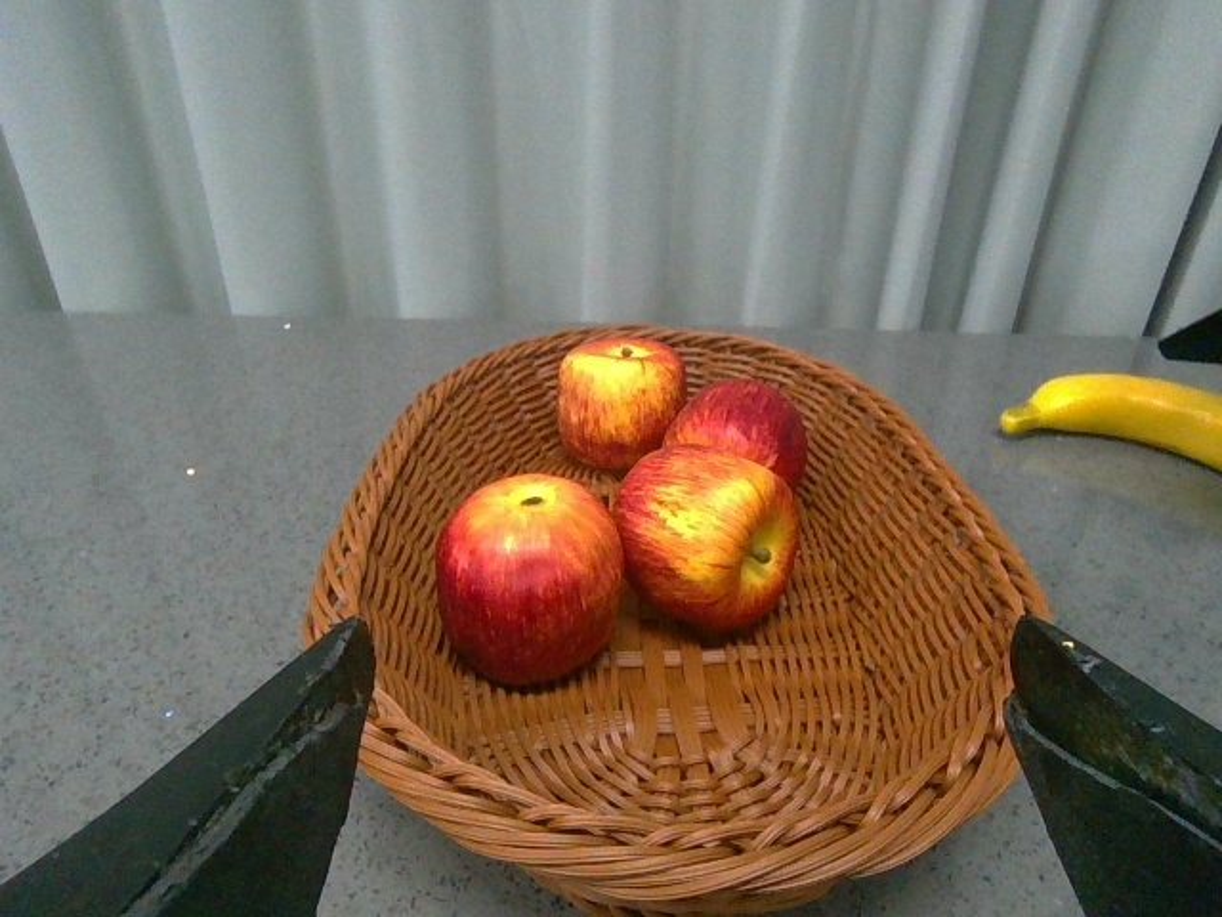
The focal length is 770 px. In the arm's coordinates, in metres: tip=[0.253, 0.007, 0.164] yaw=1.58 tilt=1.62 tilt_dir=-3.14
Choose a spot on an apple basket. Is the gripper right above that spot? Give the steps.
Apple basket: at (686, 767)
Where the gripper would land: below the image
Offset right in the image ≈ 0.020 m
Offset up in the image ≈ 0.095 m
Image right, in the arm's axes = (cos(yaw), sin(yaw)) = (cos(1.58), sin(1.58)) = (-0.009, 1.000)
Image up, in the arm's axes = (-sin(yaw), cos(yaw)) = (-1.000, -0.009)
Move = offset right × image right + offset up × image up = 0.020 × (-0.009, 1.000) + 0.095 × (-1.000, -0.009) = (-0.095, 0.019) m
Goal = tip + move = (0.253, 0.007) + (-0.095, 0.019) = (0.158, 0.026) m
Length of the move = √((-0.095)² + 0.019²) = 0.097 m
Lined up (within 0.02 m)? 0.097 ≥ 0.02, so no
